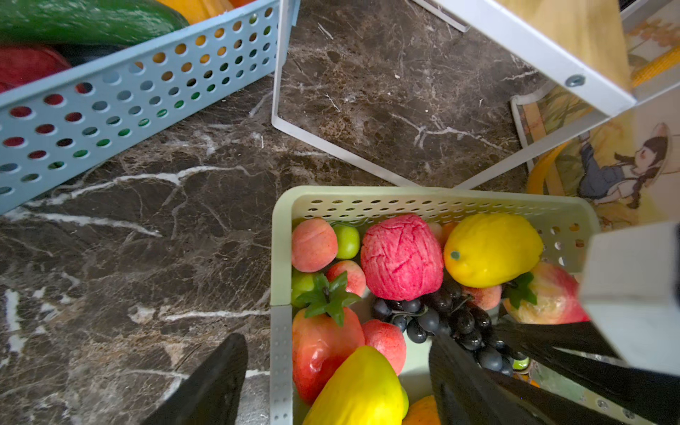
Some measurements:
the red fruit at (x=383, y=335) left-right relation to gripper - Right.
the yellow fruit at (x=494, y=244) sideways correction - 0.113 m to the right.
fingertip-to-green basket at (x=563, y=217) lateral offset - 0.229 m to the right.
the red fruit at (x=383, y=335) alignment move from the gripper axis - 0.038 m to the right / 0.073 m down.
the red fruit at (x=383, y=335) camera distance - 0.183 m.
